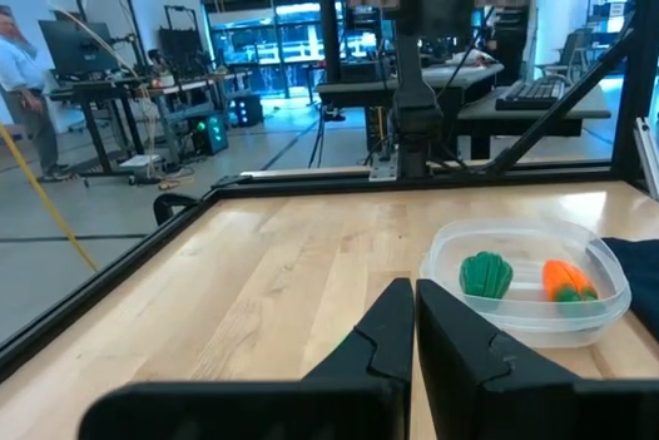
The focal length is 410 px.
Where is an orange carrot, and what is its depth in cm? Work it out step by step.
Position in the image: (566, 278)
Edges: (543, 280), (590, 280)
Size in pixels = 590 - 543 = 47 px
Real size ≈ 4.0 cm
Depth = focal length * real size / size in pixels = 410 * 4.0 / 47 = 34.9 cm
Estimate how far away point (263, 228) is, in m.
0.611
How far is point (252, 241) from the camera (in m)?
0.571
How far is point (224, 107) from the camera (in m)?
4.569
